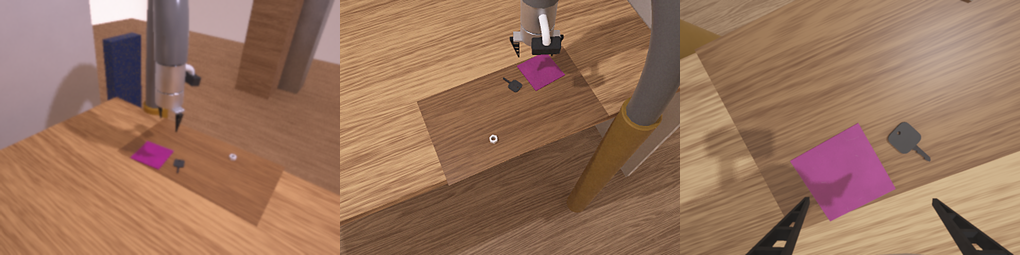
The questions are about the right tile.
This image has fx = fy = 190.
### What distance is the tile located at (843, 172) from the camera at? Give it in cm.
20

### How far away from the viewer does the key located at (906, 140) sit? Give it in cm.
19

### Can you tell if the spot at pixel (819, 157) is more than 50 centimeters away from the camera?
nope

### Is it more than 25 centimeters from the camera to the spot at pixel (767, 68)?
nope

### How far off is the spot at pixel (929, 198) from whoever took this picture? Give it in cm.
21

